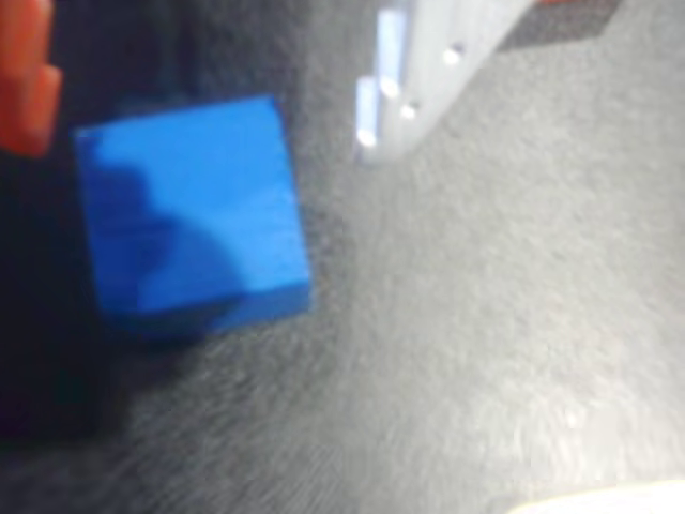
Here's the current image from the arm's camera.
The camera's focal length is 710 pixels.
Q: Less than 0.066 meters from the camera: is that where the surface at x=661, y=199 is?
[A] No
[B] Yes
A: A
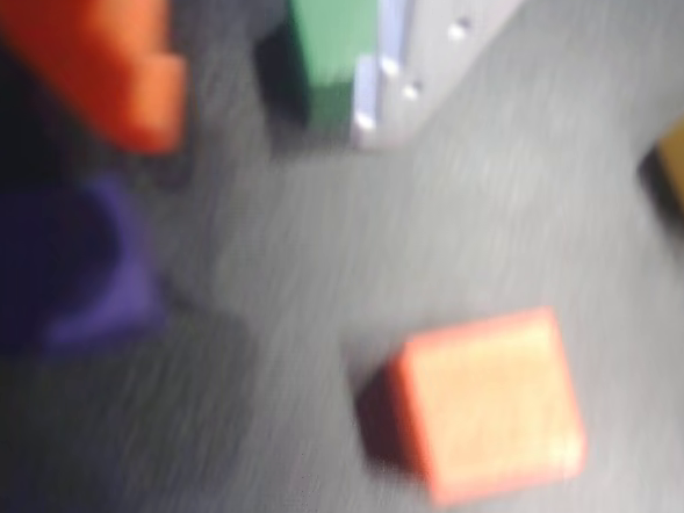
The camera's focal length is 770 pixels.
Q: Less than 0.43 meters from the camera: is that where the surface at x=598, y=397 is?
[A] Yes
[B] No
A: A
